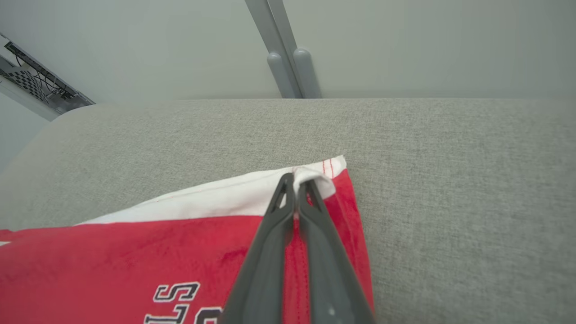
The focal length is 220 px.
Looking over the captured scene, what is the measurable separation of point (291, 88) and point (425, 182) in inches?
19.85

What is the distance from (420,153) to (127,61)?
87.6 centimetres

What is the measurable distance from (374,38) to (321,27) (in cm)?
10.4

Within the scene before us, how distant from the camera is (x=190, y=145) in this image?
0.724ft

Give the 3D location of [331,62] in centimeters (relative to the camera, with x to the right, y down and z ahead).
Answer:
(9.6, -21.9, 49.1)

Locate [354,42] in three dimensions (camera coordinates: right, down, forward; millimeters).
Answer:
(131, -234, 432)

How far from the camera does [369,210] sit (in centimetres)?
13.4

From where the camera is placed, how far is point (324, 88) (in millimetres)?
562

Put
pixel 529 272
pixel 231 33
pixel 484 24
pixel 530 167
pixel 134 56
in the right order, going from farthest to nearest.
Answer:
pixel 134 56, pixel 231 33, pixel 484 24, pixel 530 167, pixel 529 272

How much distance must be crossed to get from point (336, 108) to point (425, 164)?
86mm

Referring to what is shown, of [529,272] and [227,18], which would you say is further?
[227,18]

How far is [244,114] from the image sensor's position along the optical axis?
0.746 feet

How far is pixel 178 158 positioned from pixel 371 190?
17.4cm

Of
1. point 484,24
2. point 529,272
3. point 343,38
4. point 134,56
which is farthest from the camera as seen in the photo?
point 134,56

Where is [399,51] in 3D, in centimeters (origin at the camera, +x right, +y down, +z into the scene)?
(21.3, -21.1, 41.8)

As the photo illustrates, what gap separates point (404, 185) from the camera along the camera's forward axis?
137 mm

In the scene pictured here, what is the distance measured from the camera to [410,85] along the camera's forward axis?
473 mm

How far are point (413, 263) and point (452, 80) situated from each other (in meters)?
0.467

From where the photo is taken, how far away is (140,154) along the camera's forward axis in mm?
234

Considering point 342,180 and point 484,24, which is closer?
point 342,180

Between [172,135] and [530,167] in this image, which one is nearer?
[530,167]

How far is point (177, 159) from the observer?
211mm

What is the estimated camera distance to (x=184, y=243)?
14.0 centimetres
